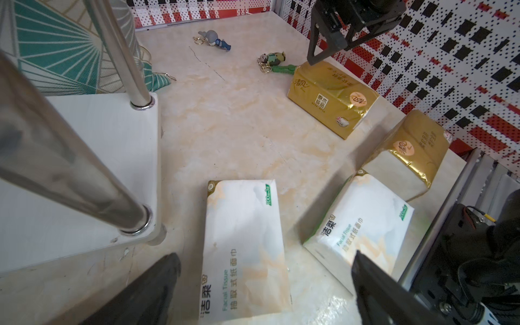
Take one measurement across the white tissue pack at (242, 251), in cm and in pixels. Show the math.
True size ≈ 8.5 cm
Edge pixels: (202, 252), (284, 250)
Apparent size = √((284 − 202)² + (252 − 250)²) = 82 px
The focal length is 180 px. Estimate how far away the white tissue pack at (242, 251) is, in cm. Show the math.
Distance from the camera = focal length × true size ÷ apparent size = 180 × 8.5 ÷ 82 = 18.7 cm
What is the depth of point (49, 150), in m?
0.085
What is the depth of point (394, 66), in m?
0.503
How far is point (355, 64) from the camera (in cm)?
57.8
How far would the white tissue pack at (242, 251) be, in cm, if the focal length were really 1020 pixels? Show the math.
Distance from the camera = focal length × true size ÷ apparent size = 1020 × 8.5 ÷ 82 = 105.7 cm
